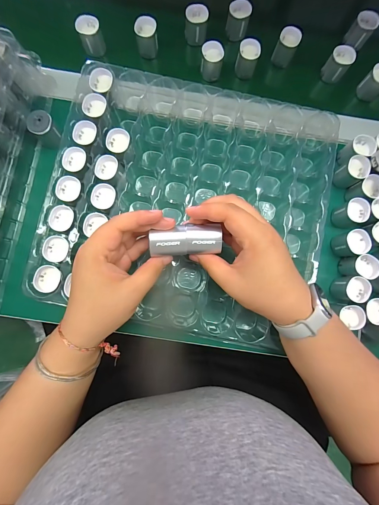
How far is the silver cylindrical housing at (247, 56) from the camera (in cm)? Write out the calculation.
Edges: (252, 38), (242, 79)
Actual size: about 6.0 cm
Apparent size = sqrt((252 - 242)^2 + (79 - 38)^2) = 42 px
Focal length: about 260 px
Depth = focal length * actual size / apparent size = 260 * 6.0 / 42 = 37.1 cm
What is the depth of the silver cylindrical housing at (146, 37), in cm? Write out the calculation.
Edges: (144, 15), (147, 59)
Actual size: about 6.1 cm
Apparent size = sqrt((147 - 144)^2 + (59 - 15)^2) = 44 px
Depth = focal length * actual size / apparent size = 260 * 6.1 / 44 = 36.0 cm
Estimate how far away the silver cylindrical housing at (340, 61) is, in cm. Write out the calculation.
Edges: (350, 46), (325, 83)
Actual size: about 6.3 cm
Apparent size = sqrt((350 - 325)^2 + (83 - 46)^2) = 45 px
Depth = focal length * actual size / apparent size = 260 * 6.3 / 45 = 36.4 cm
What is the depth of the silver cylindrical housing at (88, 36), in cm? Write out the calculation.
Edges: (84, 14), (96, 58)
Actual size: about 6.3 cm
Apparent size = sqrt((96 - 84)^2 + (58 - 14)^2) = 46 px
Depth = focal length * actual size / apparent size = 260 * 6.3 / 46 = 35.6 cm
